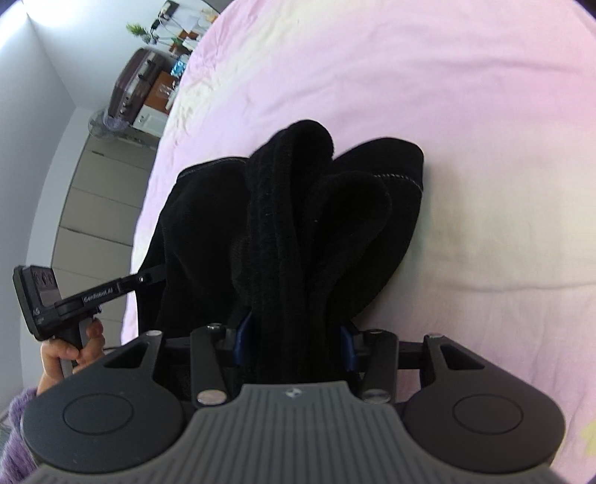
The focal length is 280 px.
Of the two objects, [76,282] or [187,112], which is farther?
[76,282]

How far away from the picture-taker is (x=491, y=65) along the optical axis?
0.461ft

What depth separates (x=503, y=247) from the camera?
0.421ft

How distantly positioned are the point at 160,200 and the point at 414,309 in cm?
64.4

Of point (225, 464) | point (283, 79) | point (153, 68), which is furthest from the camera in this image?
point (153, 68)

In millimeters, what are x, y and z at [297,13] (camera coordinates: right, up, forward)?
(3, 457, 390)

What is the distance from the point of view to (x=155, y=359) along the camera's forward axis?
6.8cm

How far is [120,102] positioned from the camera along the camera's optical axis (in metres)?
1.38

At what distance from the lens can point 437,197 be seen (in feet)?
0.55

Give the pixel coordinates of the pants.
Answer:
[298, 223]

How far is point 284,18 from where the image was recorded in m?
0.42

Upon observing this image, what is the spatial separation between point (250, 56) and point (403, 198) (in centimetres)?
54.2

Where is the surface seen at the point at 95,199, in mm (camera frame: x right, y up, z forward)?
(-1988, 502, 2187)

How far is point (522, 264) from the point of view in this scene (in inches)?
4.63

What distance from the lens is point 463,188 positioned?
15.4 centimetres

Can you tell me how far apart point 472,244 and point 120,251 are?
2.96 m

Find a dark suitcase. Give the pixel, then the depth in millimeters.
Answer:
(133, 82), 1288 millimeters

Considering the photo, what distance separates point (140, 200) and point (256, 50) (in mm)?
2544

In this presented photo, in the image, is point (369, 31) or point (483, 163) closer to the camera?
point (483, 163)

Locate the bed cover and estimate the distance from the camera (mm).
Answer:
(447, 112), 170 mm
